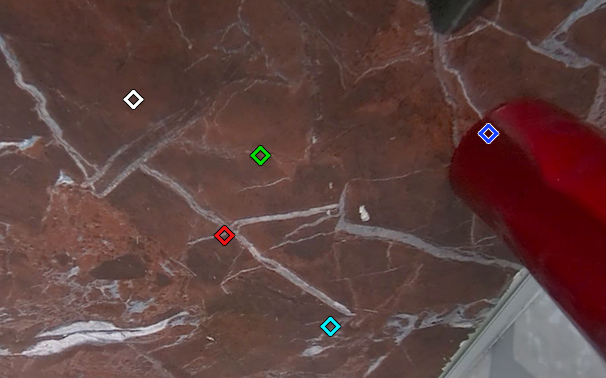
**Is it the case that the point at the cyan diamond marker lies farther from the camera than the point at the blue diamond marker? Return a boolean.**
true

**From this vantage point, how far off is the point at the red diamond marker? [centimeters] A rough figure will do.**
21 cm

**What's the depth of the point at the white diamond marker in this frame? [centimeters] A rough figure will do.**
17 cm

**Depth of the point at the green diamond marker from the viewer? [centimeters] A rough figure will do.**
20 cm

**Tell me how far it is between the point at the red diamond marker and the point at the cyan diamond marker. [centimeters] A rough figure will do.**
9 cm

